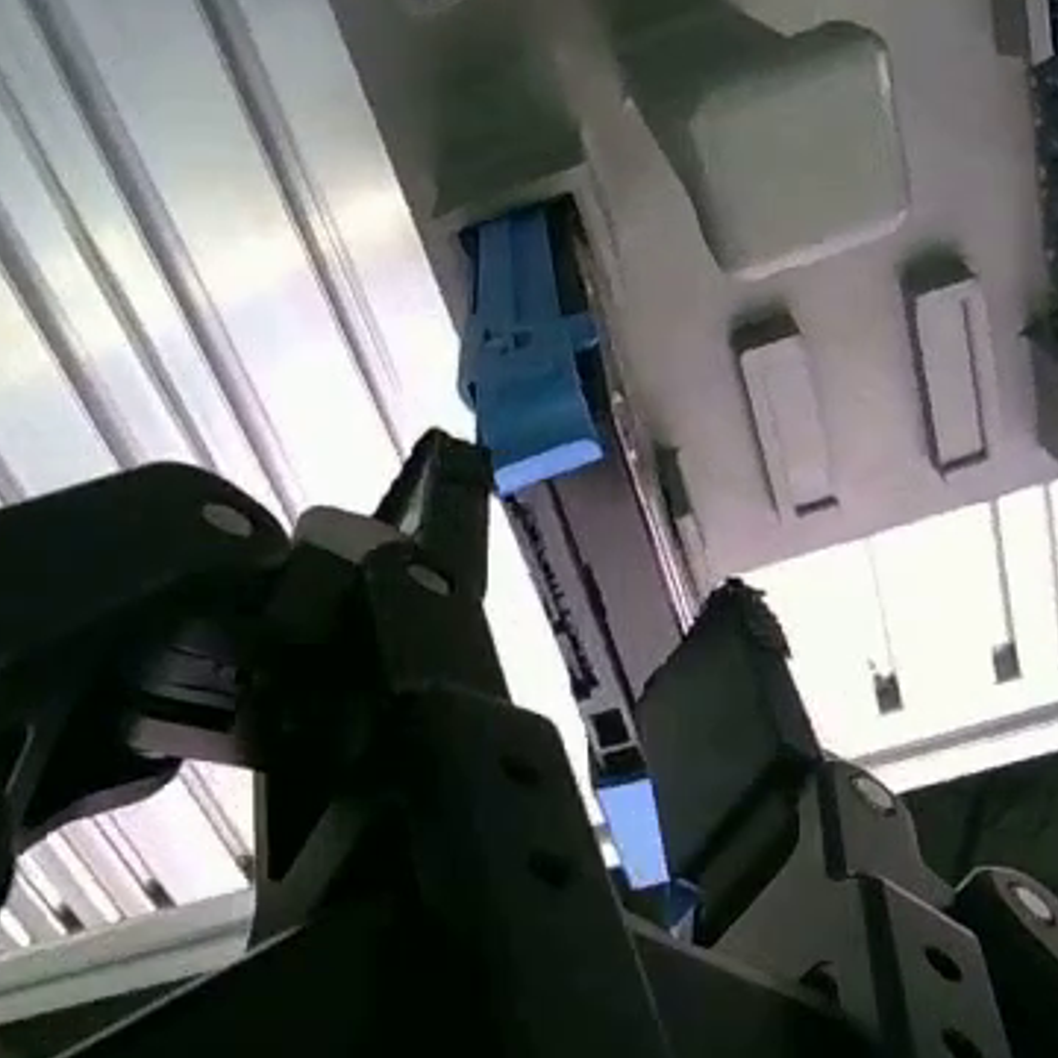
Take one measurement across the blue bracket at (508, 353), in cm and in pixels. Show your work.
Actual span ≈ 2.4 cm
Endpoints: (462, 371), (594, 321)
Span in pixels = √((594 - 462)² + (371 - 321)²) = 141 px
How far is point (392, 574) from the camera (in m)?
0.110
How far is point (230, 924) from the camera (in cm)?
45.5
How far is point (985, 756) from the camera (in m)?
0.413
